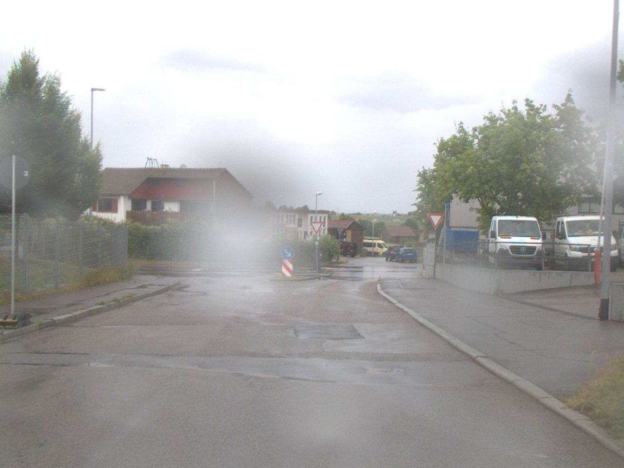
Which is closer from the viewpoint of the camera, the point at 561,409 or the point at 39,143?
the point at 561,409

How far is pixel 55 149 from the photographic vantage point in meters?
27.9

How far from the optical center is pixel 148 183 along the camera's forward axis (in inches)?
3034

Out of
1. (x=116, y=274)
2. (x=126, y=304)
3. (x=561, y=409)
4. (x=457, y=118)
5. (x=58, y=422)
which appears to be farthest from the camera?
(x=457, y=118)

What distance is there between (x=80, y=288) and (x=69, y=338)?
1191 centimetres

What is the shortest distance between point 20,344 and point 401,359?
20.4 ft

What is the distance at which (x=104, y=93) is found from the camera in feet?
146

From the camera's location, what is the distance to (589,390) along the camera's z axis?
7.28 m

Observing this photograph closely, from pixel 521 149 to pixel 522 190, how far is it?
1946mm

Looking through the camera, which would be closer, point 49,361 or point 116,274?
point 49,361

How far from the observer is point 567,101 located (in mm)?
39166

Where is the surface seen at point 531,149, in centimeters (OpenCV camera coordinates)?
(1096, -403, 3776)

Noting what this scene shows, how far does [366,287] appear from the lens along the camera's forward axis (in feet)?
100

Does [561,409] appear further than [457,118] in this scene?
No

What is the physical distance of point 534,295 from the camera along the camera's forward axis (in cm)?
2339

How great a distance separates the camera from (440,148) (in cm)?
4253

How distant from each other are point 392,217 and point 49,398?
32838 mm

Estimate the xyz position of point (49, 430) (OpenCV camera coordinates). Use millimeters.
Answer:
(-2218, 1581, 6484)

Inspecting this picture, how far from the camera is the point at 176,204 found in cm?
7662

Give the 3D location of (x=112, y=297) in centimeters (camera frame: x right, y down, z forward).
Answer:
(-563, 172, 2160)

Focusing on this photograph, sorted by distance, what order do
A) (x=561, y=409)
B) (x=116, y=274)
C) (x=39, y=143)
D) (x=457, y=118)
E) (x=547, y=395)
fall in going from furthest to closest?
1. (x=457, y=118)
2. (x=116, y=274)
3. (x=39, y=143)
4. (x=547, y=395)
5. (x=561, y=409)

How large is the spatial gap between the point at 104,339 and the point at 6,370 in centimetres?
338

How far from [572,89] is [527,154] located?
191 inches
